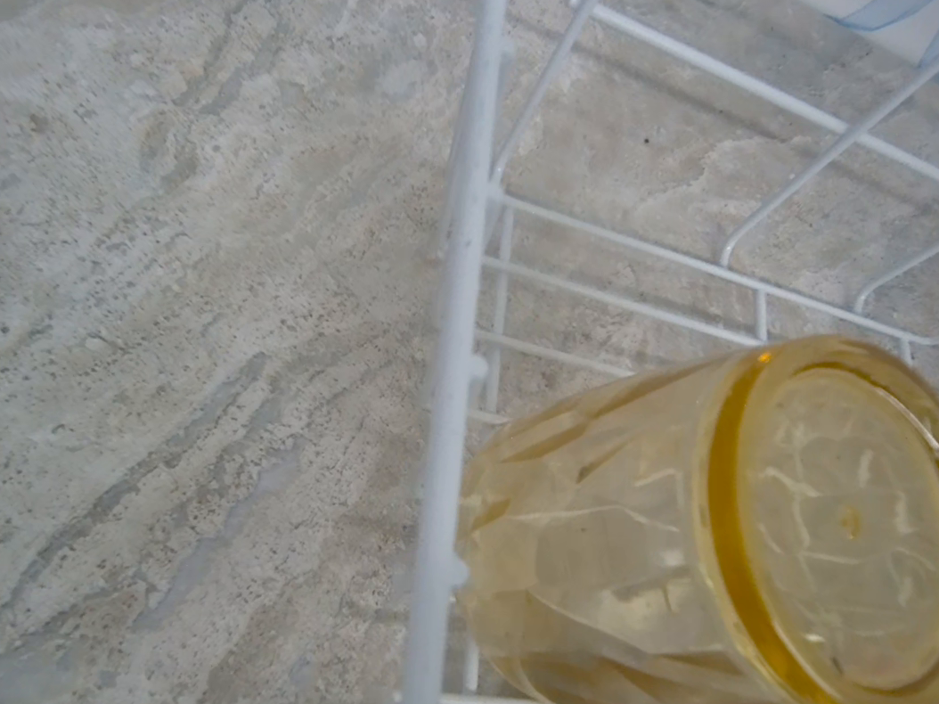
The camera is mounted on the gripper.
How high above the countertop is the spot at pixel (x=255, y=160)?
0.0 inches
